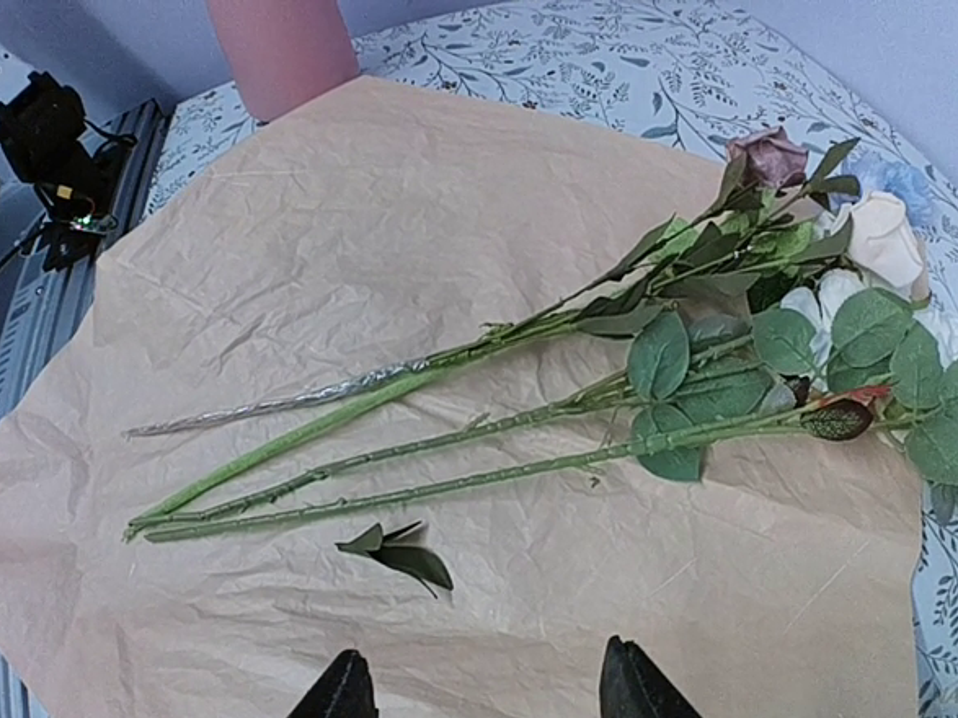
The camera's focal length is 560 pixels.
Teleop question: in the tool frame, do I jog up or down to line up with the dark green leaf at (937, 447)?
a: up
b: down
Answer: b
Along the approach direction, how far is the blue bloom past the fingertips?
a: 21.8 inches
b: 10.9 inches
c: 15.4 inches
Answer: b
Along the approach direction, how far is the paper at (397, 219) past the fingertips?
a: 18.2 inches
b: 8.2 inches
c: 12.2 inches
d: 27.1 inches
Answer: c
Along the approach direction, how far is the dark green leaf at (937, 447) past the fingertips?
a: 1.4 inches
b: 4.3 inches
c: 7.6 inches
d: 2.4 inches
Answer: b
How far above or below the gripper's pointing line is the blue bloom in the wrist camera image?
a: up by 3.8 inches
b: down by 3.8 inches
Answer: a
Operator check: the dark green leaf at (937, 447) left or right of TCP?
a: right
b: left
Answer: a
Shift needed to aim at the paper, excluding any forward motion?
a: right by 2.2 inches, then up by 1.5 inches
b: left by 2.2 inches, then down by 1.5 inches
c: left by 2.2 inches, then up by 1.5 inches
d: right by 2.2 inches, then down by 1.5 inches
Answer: c
